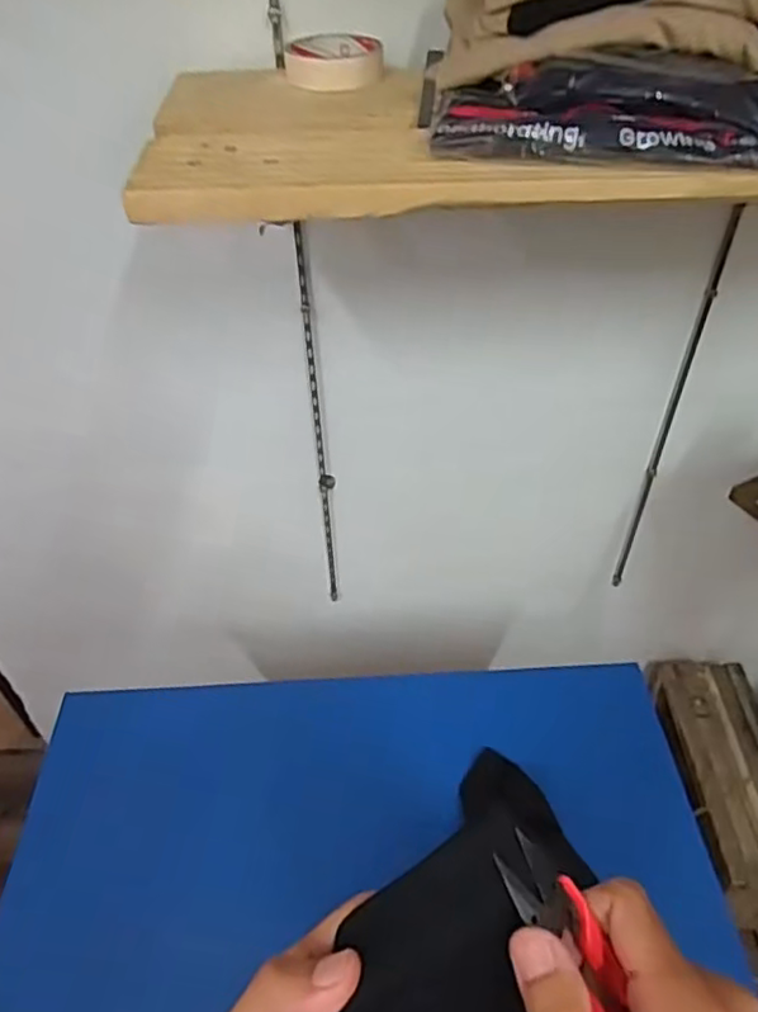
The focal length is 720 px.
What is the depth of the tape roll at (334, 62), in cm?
62.1
